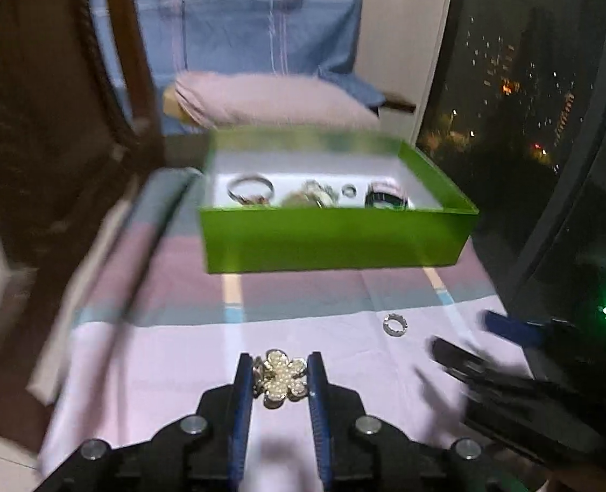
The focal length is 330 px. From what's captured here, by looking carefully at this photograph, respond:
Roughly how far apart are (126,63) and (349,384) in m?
0.413

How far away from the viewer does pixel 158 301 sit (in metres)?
0.264

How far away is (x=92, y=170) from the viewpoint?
0.768 feet

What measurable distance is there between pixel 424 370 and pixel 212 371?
168mm

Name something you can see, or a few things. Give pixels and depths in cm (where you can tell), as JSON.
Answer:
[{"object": "green box", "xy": [332, 244], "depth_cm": 30.2}, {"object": "pearl flower brooch", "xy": [280, 379], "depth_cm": 13.1}, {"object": "dark wooden chair", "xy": [26, 98], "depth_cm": 13.6}, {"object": "dark window", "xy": [548, 98]}, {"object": "striped pink cloth", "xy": [182, 367], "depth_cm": 21.9}, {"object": "small silver ring", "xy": [395, 324]}]

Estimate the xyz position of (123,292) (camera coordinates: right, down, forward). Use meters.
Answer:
(-0.141, 0.034, 0.231)

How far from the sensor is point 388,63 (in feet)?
3.592

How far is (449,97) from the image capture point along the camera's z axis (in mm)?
1121

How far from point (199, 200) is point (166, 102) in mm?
273

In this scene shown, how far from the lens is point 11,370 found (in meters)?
0.112

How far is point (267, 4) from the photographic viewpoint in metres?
0.876

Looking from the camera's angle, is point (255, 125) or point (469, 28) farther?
point (469, 28)

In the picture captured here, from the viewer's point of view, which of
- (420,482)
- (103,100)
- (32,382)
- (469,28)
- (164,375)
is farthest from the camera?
(469,28)

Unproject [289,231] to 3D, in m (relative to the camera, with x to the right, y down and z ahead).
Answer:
(-0.012, -0.012, 0.285)

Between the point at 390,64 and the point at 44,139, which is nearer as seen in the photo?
the point at 44,139

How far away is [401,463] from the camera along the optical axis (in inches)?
2.35

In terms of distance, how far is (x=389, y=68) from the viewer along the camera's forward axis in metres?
1.108

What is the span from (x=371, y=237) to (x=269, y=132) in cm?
21.6
